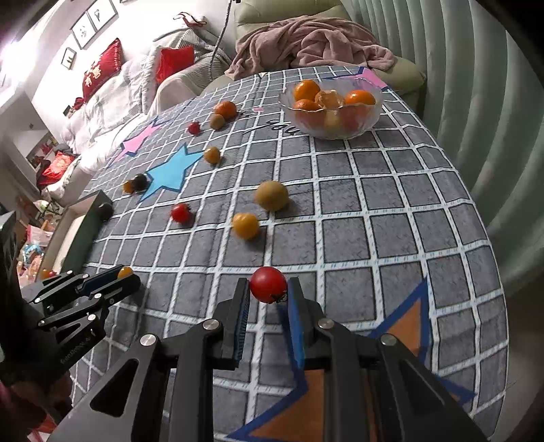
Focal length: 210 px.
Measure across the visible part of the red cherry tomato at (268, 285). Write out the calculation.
True span ≈ 2.2 cm
Opposite edges: (268, 266), (268, 303)
Span in pixels = 303 − 266 = 37 px
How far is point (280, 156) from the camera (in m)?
0.220
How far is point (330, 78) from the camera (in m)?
0.347
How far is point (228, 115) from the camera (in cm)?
30.7
